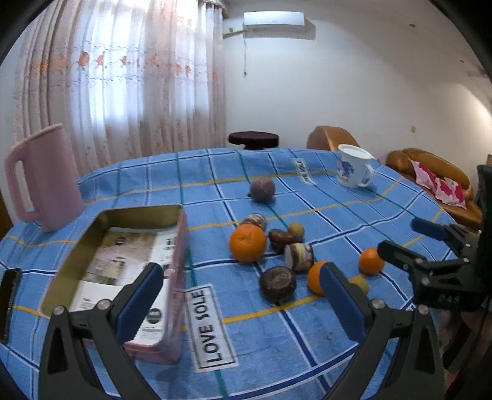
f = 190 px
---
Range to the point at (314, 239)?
10.4 inches from the camera.
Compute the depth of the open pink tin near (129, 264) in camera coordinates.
It's 8.3 inches away.
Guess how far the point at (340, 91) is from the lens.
Depth: 74.2 inches.
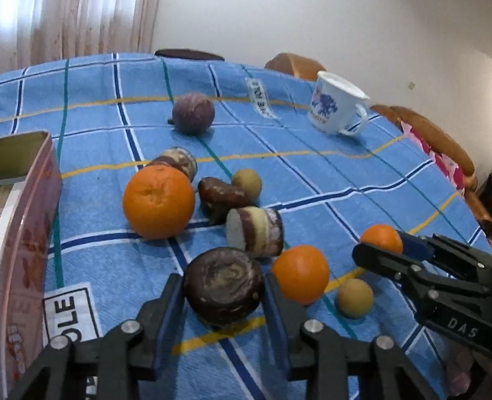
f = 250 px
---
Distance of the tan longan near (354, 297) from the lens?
It's roughly 5.4 inches from the lens.
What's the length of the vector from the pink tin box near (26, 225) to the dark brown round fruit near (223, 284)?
It comes to 4.3 inches.
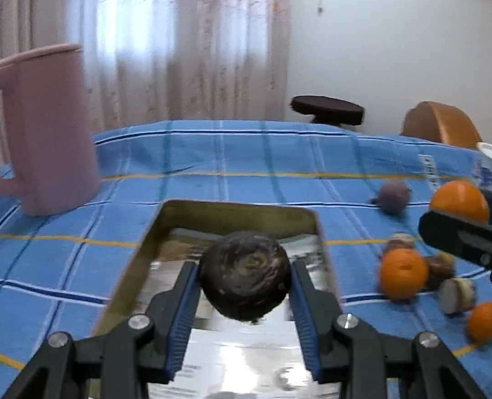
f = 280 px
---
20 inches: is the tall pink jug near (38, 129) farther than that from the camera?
No
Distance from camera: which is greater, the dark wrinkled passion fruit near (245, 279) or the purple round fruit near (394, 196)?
The purple round fruit, by depth.
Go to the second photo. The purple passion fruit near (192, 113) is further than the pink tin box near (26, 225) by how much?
By about 6.2 inches.
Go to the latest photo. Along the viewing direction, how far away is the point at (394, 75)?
The point at (394, 75) sits about 81.9 inches away.
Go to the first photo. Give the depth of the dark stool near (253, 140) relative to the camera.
78.1 inches from the camera.
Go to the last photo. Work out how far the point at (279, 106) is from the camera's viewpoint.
Somewhere near 97.1 inches.
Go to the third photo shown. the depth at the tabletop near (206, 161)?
It's roughly 16.4 inches from the lens.
